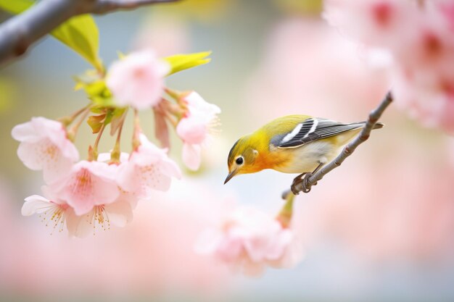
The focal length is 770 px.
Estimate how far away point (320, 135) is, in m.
0.598
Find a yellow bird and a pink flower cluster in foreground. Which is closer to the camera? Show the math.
Yellow bird: pixel (291, 145), depth ~ 63.0 cm
Pink flower cluster in foreground: pixel (88, 179), depth ~ 50.0 cm
Compare the depths: 50.0 < 63.0
Answer: pink flower cluster in foreground
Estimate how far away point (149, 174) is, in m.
0.502
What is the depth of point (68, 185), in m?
0.497
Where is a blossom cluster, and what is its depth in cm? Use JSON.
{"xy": [114, 169], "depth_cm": 49.6}
